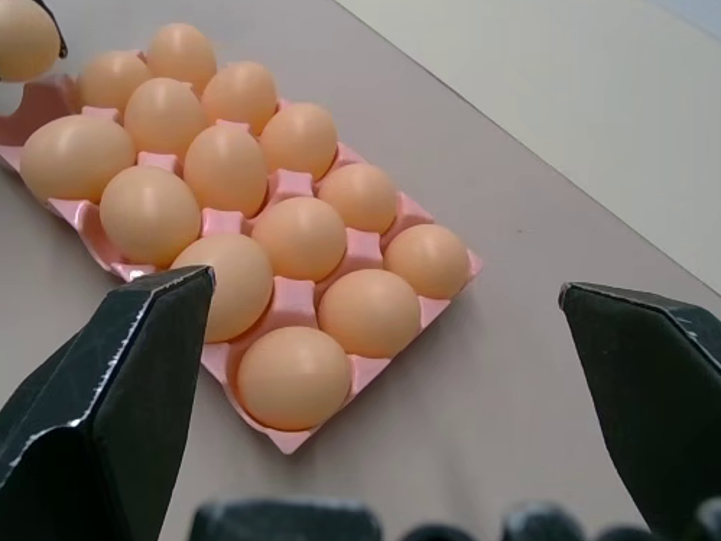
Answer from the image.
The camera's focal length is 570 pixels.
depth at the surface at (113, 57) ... 29.5 centimetres
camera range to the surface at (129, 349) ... 6.5 centimetres
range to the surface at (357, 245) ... 26.3 centimetres
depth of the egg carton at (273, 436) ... 20.4 centimetres
